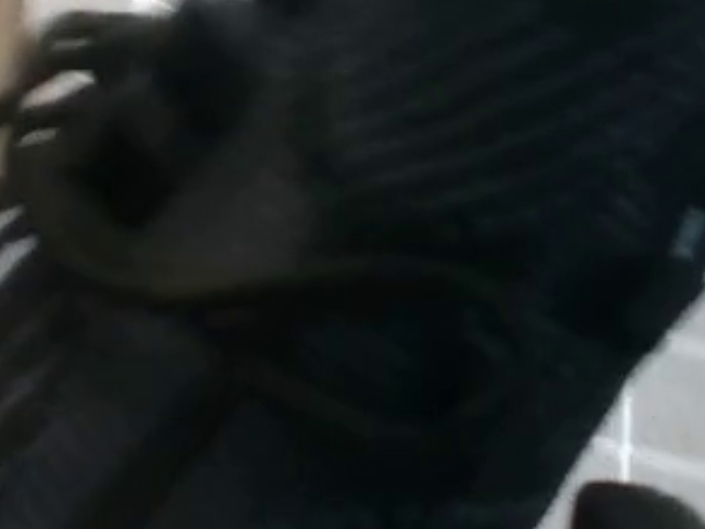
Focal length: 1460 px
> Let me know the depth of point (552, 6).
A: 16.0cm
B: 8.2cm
A
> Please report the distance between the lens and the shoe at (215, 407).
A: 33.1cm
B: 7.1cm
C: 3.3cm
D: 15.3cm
D
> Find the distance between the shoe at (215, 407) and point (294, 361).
1.0cm
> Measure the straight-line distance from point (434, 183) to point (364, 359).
2.0cm
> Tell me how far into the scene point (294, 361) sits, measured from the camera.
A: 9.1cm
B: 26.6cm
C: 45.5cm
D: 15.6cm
D
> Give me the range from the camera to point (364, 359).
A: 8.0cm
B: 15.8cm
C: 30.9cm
B
